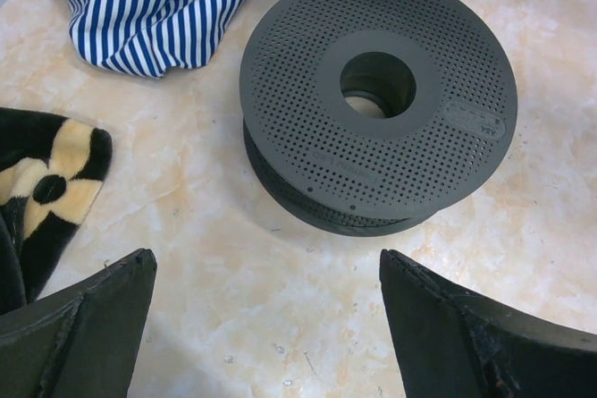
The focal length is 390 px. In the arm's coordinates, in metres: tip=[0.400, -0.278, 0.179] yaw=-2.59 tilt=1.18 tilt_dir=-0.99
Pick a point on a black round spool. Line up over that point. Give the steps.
Black round spool: at (364, 173)
Spot straight below the gripper: (278, 296)
Gap right in the picture ≈ 0.060 m
Gap up in the picture ≈ 0.075 m
Picture right, in the arm's axes = (cos(yaw), sin(yaw)) = (cos(-2.59), sin(-2.59)) = (-0.852, -0.524)
Picture up, in the arm's axes = (-sin(yaw), cos(yaw)) = (0.524, -0.852)
Move = gap right × picture right + gap up × picture up = 0.060 × (-0.852, -0.524) + 0.075 × (0.524, -0.852) = (-0.012, -0.095) m
Goal = tip + move = (0.400, -0.278) + (-0.012, -0.095) = (0.388, -0.373) m
Length of the move = √((-0.012)² + (-0.095)²) = 0.096 m
Lined up before moving (within 0.02 m)? 0.096 ≥ 0.02, so no
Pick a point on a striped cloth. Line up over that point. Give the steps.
Striped cloth: at (140, 35)
Spot straight below the gripper: (278, 296)
Gap right in the picture ≈ -0.115 m
Gap up in the picture ≈ 0.214 m
Picture right, in the arm's axes = (cos(yaw), sin(yaw)) = (cos(-2.59), sin(-2.59)) = (-0.852, -0.524)
Picture up, in the arm's axes = (-sin(yaw), cos(yaw)) = (0.524, -0.852)
Move = gap right × picture right + gap up × picture up = -0.115 × (-0.852, -0.524) + 0.214 × (0.524, -0.852) = (0.210, -0.122) m
Goal = tip + move = (0.400, -0.278) + (0.210, -0.122) = (0.610, -0.400) m
Length of the move = √(0.210² + (-0.122)²) = 0.243 m
Lined up before moving (within 0.02 m)? 0.243 ≥ 0.02, so no
